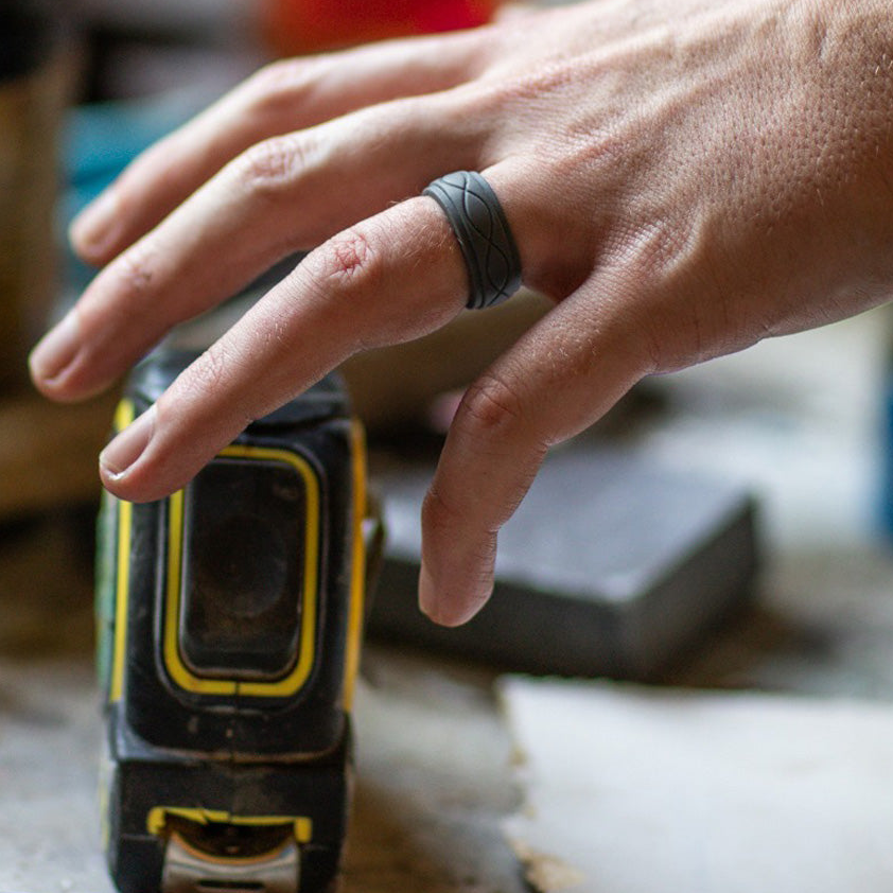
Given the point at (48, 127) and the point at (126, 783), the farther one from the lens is the point at (48, 127).
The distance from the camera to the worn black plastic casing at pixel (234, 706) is 32.6 cm.
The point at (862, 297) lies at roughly 31.9 cm from the camera.
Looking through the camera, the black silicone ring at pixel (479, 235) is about 31.9 cm away.
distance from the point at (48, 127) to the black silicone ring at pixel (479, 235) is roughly 17.0 cm
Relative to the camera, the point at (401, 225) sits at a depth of 31.8 cm.
